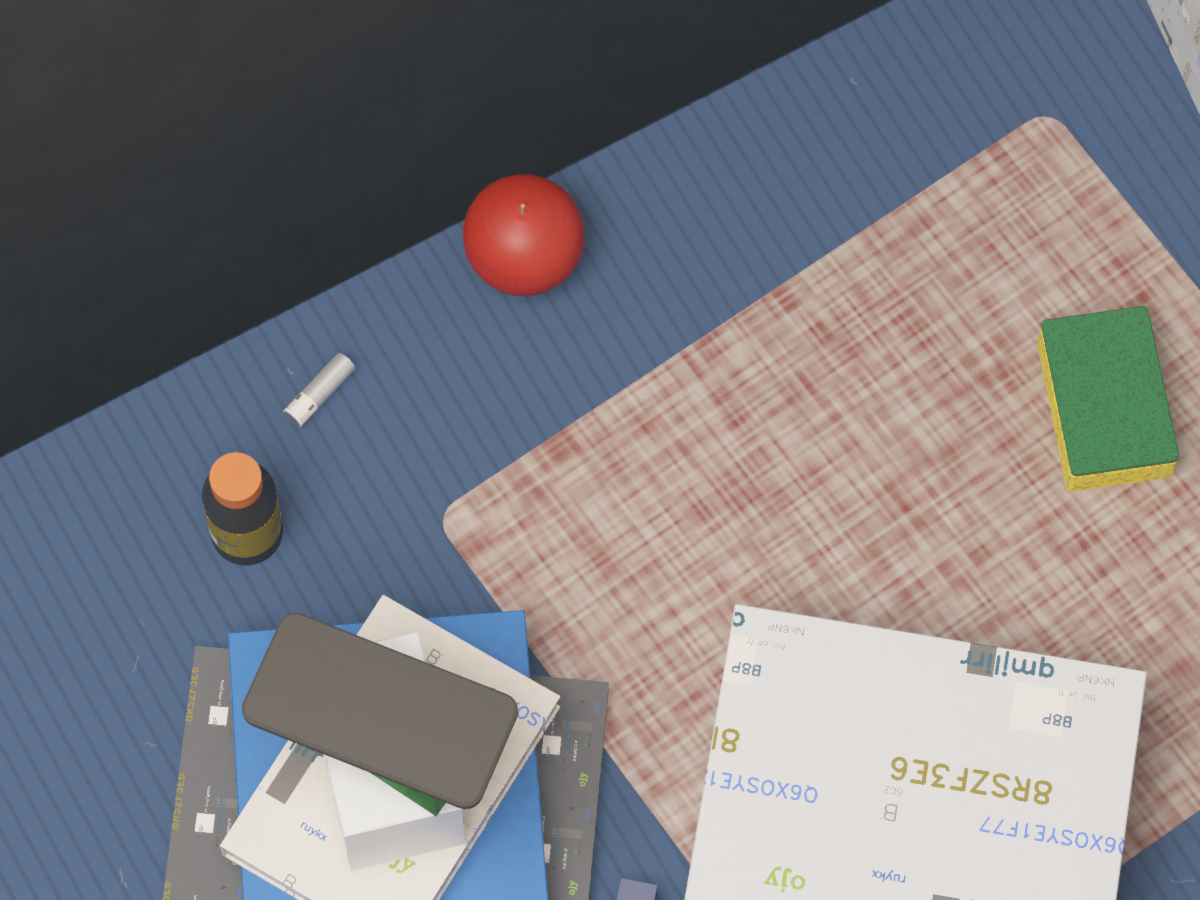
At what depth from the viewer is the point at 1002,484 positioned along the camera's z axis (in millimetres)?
2661

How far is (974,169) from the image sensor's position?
8.970ft

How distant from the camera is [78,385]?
10.160ft

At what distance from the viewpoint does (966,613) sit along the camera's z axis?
2.632 meters

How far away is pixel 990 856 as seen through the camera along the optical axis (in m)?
2.494

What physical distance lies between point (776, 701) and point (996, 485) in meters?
0.229

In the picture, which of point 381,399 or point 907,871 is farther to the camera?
point 381,399

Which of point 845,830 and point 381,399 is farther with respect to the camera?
point 381,399

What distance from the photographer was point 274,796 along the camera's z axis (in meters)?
2.525

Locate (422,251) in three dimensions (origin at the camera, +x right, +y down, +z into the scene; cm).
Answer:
(-10.9, -12.2, 271.4)

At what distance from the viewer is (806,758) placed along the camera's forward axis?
2.514 m

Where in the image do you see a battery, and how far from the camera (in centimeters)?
(319, 389), 266.6 centimeters

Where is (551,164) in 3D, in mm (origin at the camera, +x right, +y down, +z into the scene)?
(-35, -207, 3197)

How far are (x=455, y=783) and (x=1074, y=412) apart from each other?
483 millimetres

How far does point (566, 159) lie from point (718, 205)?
1.612 ft

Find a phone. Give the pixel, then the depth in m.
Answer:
(380, 710), 2.411 m

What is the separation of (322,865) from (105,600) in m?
0.235

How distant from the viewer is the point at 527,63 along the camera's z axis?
301.9 cm
